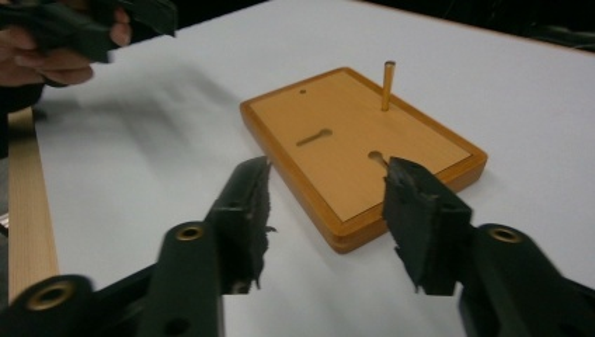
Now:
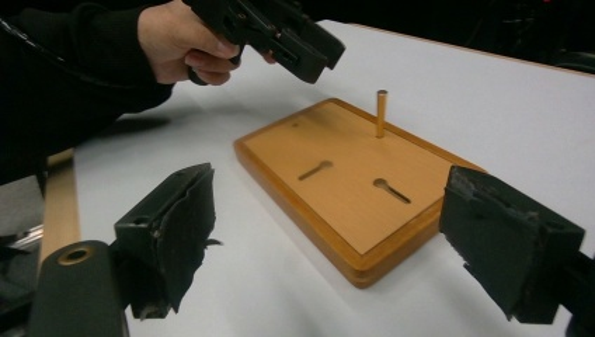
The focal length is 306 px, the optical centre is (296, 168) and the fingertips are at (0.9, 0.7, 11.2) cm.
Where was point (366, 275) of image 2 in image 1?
[345, 241]
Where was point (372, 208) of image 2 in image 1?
[362, 179]
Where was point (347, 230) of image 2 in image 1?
[333, 198]
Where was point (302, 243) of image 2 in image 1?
[293, 207]
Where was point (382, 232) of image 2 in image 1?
[367, 202]
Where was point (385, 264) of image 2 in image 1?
[366, 232]
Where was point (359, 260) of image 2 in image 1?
[339, 226]
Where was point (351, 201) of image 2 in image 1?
[341, 171]
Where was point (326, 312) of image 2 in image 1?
[307, 276]
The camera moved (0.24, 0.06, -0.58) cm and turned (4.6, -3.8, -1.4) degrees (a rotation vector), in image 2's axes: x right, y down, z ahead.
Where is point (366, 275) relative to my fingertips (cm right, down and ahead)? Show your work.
Match in image 1: (345, 241)
Lens distortion: small
Corrected for the turn = (345, 241) rotated by (-4.6, 3.8, 1.4) degrees = (365, 270)
Shift in y = 270 - 275 = -5 px, too small to triangulate
Estimated depth ≈ 17.1 cm
Right of the camera = (x - centre x) × depth / focal length = (366 - 296) × 17.1 / 306 = 3.9 cm
Down from the camera = (y - centre y) × depth / focal length = (275 - 168) × 17.1 / 306 = 6.0 cm
From the fingertips = (right, down, depth) - fingertips = (3.9, 6.0, 17.1) - (0.9, 0.7, 11.2) = (3.0, 5.3, 5.9) cm
Is that point where the fingertips would close? no
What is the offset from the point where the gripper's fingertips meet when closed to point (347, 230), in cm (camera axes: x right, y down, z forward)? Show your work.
Match in image 1: (333, 198)
Lens distortion: small
Corrected for the turn = (333, 198) rotated by (-4.6, 3.8, 1.4) degrees = (353, 225)
Shift in x = 353 - 347 = 6 px, too small to triangulate
Estimated depth ≈ 18.8 cm
Right of the camera = (x - centre x) × depth / focal length = (347 - 296) × 18.8 / 306 = 3.1 cm
Down from the camera = (y - centre y) × depth / focal length = (230 - 168) × 18.8 / 306 = 3.8 cm
From the fingertips = (right, down, depth) - fingertips = (3.1, 3.8, 18.8) - (0.9, 0.7, 11.2) = (2.2, 3.1, 7.6) cm
Is that point where the fingertips would close? no
